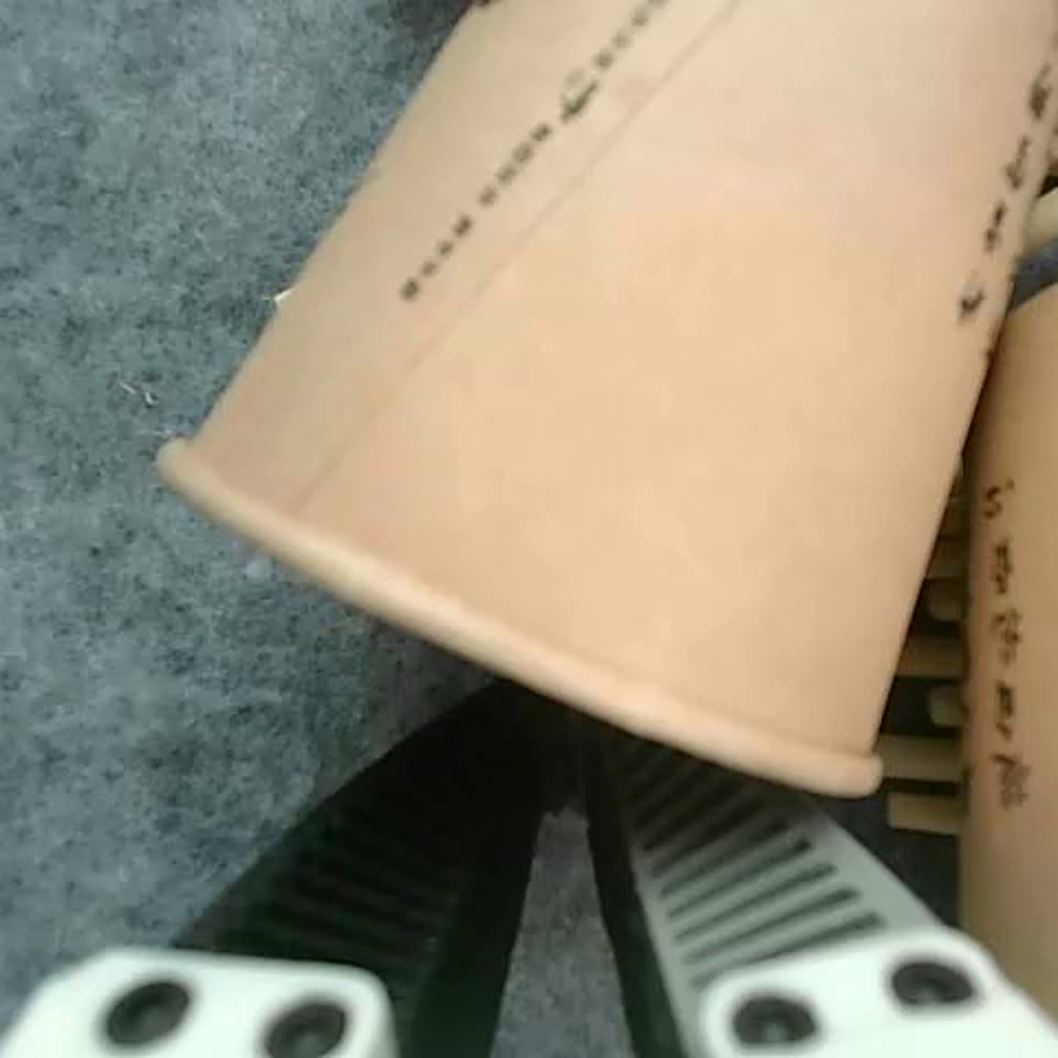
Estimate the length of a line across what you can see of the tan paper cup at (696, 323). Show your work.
True span: about 5.7 cm
Edge pixels: (338, 223), (973, 401)
Apparent span = sqrt((973 - 338)^2 + (401 - 223)^2) = 659 px
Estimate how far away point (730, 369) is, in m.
0.072
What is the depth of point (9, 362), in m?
0.152
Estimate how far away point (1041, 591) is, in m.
0.089
